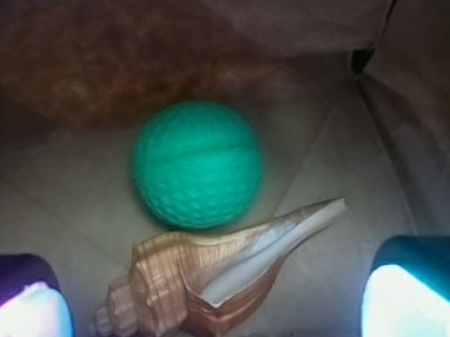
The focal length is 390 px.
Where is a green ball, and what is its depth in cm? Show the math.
Location: (198, 164)
Edge pixels: (131, 165), (263, 165)
Size in the image = 263 - 131 = 132 px
Actual size ≈ 4.0 cm
Distance = focal length · actual size / size in the image = 390 · 4.0 / 132 = 11.8 cm
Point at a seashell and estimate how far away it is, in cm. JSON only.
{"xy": [216, 281], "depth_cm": 10.5}
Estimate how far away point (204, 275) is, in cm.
10.5
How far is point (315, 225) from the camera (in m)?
0.130
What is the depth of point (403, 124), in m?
0.139
